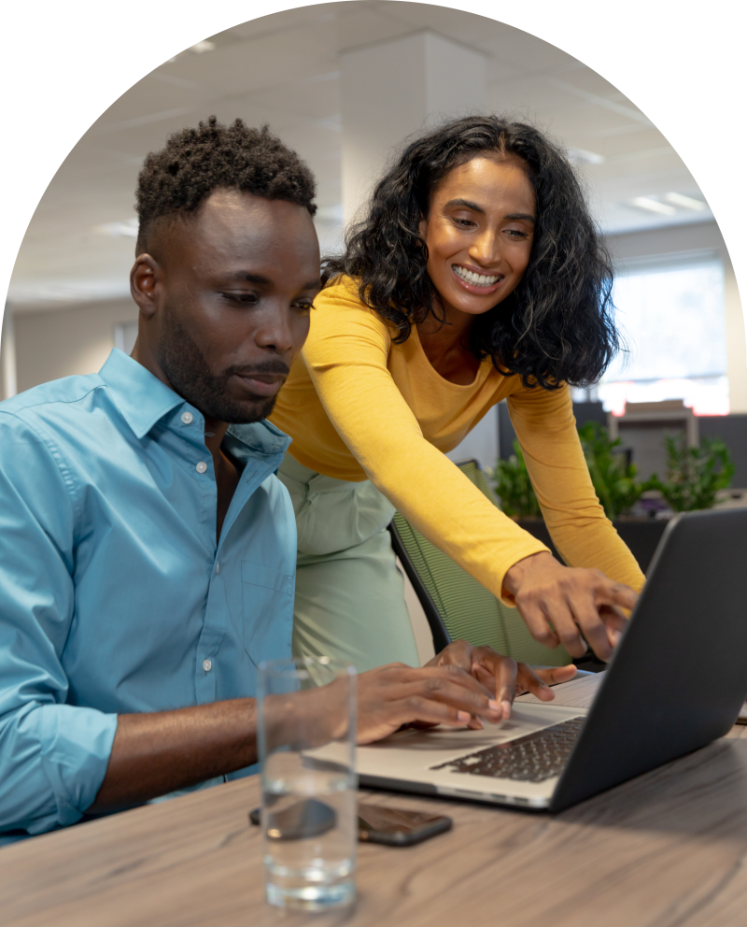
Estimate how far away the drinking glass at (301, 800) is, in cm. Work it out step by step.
Endpoints: (305, 658), (308, 910)
Real span ≈ 14.6 cm
Span in pixels = √((308 − 305)² + (910 − 658)²) = 252 px
Focal length ≈ 970 px
Distance from the camera = focal length × real span / span in pixels = 970 × 14.6 / 252 = 56.2 cm
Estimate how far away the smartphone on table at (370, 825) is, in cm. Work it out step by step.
Endpoints: (255, 808), (437, 835)
Real span ≈ 12.3 cm
Span in pixels = √((437 − 255)² + (835 − 808)²) = 184 px
Distance from the camera = focal length × real span / span in pixels = 970 × 12.3 / 184 = 64.8 cm
